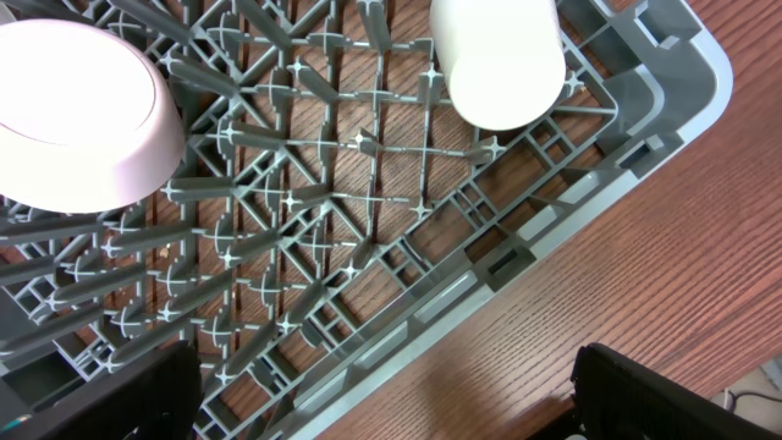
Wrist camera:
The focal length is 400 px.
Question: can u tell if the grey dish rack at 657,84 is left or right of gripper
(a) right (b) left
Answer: a

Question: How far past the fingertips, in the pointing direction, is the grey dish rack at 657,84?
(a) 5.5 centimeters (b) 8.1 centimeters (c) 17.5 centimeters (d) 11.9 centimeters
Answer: c

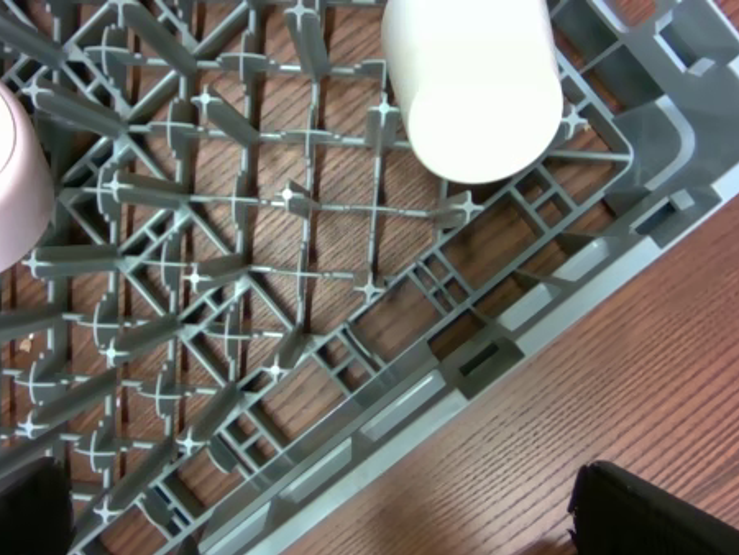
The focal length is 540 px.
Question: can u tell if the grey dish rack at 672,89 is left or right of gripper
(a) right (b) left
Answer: a

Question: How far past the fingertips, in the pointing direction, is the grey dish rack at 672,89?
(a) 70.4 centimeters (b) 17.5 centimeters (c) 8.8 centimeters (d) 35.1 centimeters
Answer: b

